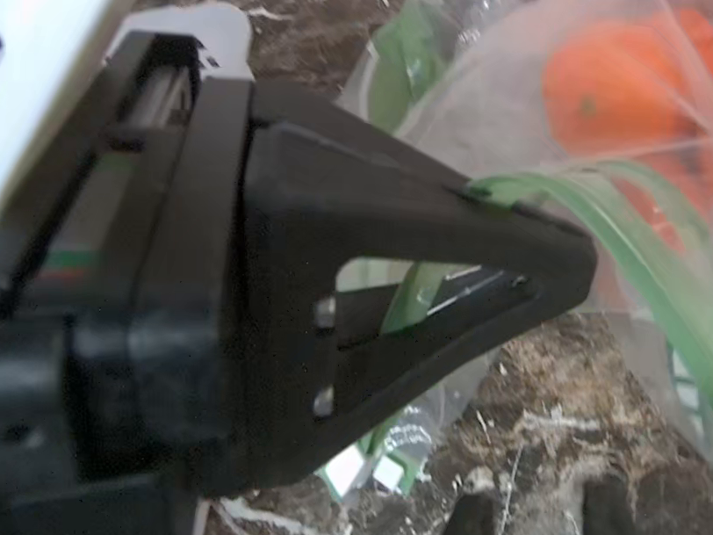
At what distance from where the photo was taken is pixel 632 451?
283 millimetres

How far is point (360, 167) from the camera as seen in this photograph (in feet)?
0.378

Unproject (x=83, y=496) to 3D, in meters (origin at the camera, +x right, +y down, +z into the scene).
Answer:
(-0.029, 0.024, 0.085)

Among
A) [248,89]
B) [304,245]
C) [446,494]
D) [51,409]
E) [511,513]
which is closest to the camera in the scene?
[51,409]

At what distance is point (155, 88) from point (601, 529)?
116 millimetres

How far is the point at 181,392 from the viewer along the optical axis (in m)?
0.082

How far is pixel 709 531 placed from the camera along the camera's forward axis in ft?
0.835

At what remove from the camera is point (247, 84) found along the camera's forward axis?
128 millimetres

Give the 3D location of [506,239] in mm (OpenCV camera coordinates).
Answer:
(30, -5, 118)

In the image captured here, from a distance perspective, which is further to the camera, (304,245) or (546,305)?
(546,305)

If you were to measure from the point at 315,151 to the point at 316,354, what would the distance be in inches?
1.34

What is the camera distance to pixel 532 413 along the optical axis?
0.316 m

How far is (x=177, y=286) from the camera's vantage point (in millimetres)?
82

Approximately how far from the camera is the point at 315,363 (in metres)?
0.116

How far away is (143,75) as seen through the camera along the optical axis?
0.139 m

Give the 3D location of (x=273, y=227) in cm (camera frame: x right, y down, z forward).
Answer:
(-1.1, -0.6, 9.8)

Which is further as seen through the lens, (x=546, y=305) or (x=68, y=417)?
(x=546, y=305)

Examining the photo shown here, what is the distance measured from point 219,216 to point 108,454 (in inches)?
1.16

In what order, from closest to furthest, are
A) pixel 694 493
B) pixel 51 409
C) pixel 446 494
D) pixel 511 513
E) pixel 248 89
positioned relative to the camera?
pixel 51 409, pixel 248 89, pixel 694 493, pixel 511 513, pixel 446 494

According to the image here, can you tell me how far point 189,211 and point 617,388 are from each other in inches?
10.45

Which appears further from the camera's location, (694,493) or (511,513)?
(511,513)

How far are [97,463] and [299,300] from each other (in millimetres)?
34
